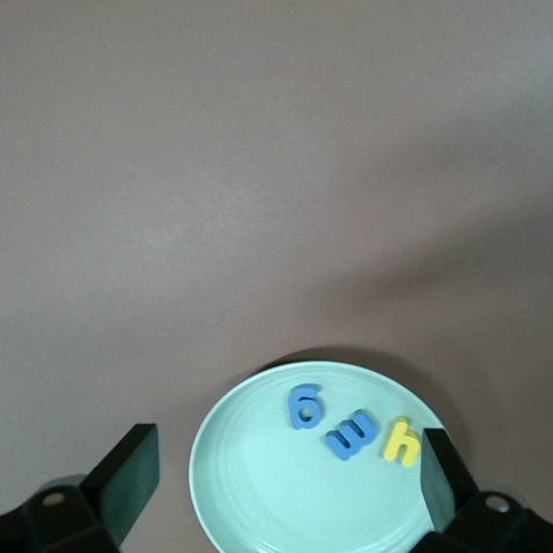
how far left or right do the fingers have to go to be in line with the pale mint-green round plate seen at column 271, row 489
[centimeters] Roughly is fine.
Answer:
3 centimeters to the left, approximately.
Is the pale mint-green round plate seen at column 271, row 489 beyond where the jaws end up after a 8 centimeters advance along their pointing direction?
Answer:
yep
